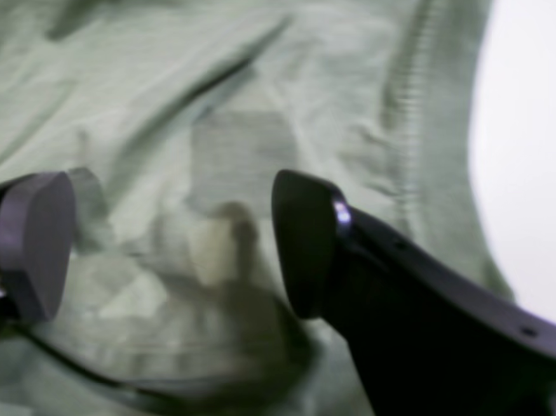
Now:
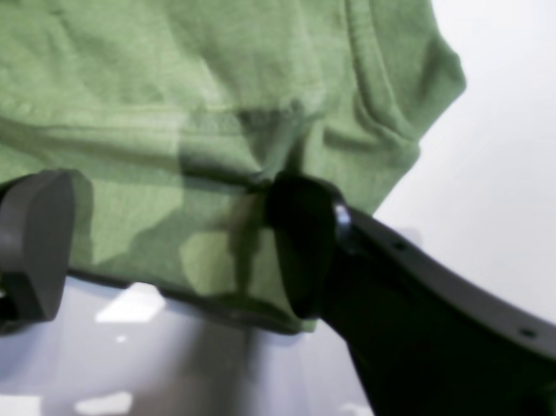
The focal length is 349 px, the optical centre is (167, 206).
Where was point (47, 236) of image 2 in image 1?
on the gripper
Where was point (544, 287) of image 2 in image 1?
out of view
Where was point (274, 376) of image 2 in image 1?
out of view
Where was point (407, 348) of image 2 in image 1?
on the gripper
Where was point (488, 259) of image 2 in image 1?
out of view
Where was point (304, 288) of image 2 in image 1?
on the gripper
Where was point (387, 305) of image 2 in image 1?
on the gripper
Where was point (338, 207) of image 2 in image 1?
on the gripper
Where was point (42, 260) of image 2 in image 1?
on the gripper
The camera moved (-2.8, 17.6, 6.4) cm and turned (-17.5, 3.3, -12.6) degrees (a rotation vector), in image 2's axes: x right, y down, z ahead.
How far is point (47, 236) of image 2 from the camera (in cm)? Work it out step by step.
In image 1: it moves with the camera, so can't triangulate
Depth by eye ≈ 8.5 cm
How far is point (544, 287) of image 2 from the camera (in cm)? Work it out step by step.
In image 1: out of view, so can't triangulate
Depth by eye ≈ 13.0 cm
